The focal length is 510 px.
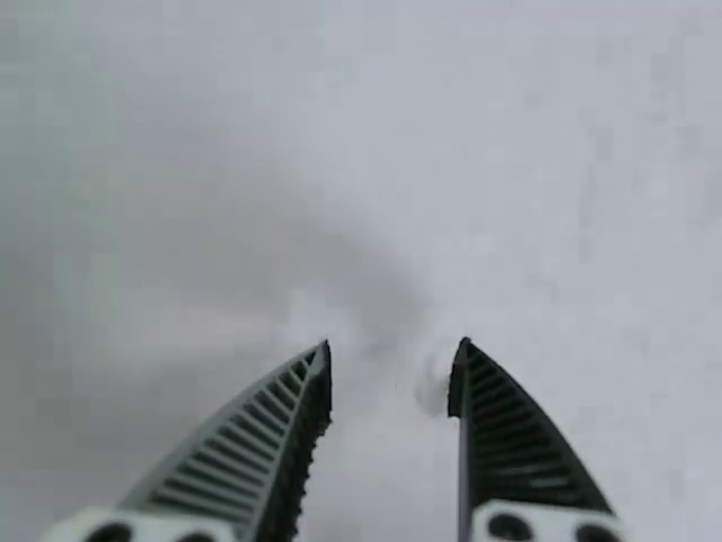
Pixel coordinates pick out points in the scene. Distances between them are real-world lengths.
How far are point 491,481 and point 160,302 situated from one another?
10.3cm

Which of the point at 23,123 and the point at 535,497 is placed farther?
the point at 23,123

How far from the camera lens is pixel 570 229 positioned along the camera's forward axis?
5.48 inches

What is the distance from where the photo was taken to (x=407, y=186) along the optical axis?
0.134 meters

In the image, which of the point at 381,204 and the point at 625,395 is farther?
the point at 625,395

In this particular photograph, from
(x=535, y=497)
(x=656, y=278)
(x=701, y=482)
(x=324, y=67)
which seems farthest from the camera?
(x=701, y=482)

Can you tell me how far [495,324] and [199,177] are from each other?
93 mm

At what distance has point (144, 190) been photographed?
13.3cm

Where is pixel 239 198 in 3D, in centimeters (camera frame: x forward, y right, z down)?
(13.4, -3.2, -2.0)

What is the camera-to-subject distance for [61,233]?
0.451 feet

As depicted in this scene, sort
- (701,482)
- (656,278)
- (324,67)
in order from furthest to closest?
(701,482) → (656,278) → (324,67)

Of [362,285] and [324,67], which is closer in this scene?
[324,67]

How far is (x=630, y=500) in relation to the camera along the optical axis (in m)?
0.181

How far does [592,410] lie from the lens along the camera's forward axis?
0.165 m

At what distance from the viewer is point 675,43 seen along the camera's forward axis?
0.391 ft

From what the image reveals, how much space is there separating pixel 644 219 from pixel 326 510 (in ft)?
0.450

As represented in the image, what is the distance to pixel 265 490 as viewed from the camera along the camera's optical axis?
8.5cm

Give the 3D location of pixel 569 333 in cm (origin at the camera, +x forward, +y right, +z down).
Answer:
(15.3, 6.2, 1.8)

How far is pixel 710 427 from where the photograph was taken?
0.169 m

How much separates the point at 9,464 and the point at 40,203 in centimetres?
9.1

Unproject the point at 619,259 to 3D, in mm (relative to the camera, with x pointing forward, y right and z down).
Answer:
(143, 72, -4)

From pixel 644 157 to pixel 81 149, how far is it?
14.3cm
